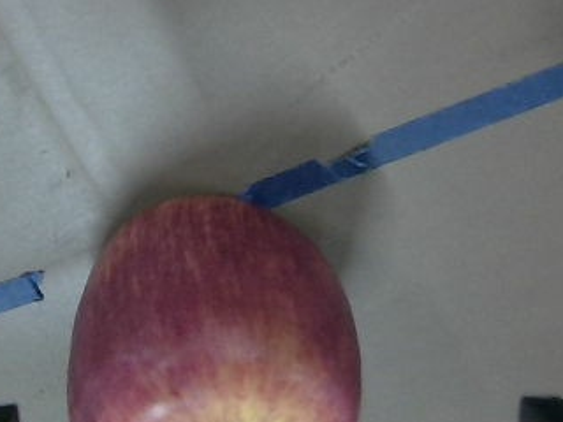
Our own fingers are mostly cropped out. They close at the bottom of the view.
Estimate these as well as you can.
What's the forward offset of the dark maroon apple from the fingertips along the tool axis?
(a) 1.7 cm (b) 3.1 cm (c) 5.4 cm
a
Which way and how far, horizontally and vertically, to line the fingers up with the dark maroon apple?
Left by 1.0 cm, up by 0.3 cm.
